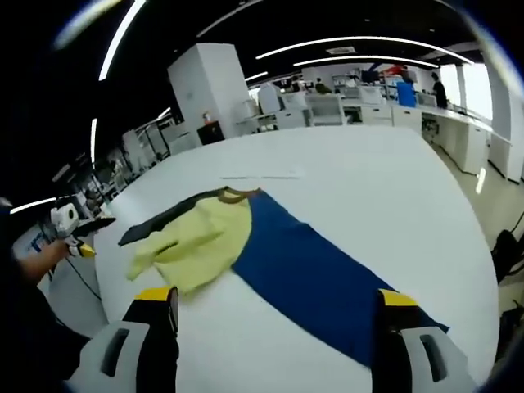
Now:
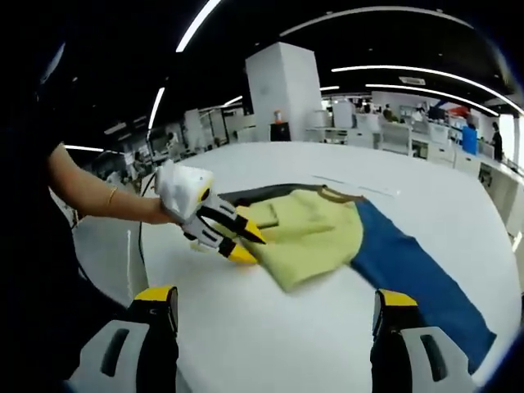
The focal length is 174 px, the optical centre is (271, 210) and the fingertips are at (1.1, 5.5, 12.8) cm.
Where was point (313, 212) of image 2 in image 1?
[207, 220]
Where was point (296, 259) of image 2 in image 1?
[187, 274]
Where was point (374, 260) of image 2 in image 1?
[256, 260]
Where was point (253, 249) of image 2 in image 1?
[161, 269]
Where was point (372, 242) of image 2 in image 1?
[257, 240]
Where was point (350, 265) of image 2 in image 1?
[232, 270]
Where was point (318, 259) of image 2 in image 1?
[203, 270]
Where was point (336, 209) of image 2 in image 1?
[229, 211]
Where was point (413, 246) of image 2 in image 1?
[306, 234]
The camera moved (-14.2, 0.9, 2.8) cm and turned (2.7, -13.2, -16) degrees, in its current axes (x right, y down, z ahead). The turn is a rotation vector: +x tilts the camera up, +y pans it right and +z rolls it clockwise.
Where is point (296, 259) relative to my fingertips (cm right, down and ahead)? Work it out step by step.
Same point in image 1: (187, 274)
Lens distortion: too large to triangulate
Depth by eye ≈ 24.4 cm
Right of the camera ≈ 3.6 cm
Down from the camera ≈ 7.1 cm
From the fingertips = (right, down, depth) − fingertips = (3.6, 7.1, 24.4) − (1.1, 5.5, 12.8) = (2.5, 1.6, 11.6) cm
Between the fingers? no
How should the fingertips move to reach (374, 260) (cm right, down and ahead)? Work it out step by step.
Same point in image 1: (256, 260)
Lens distortion: too large to triangulate
Depth by eye ≈ 22.6 cm
Right of the camera ≈ 15.7 cm
Down from the camera ≈ 7.7 cm
From the fingertips = (right, down, depth) − fingertips = (15.7, 7.7, 22.6) − (1.1, 5.5, 12.8) = (14.6, 2.2, 9.8) cm
Between the fingers? no
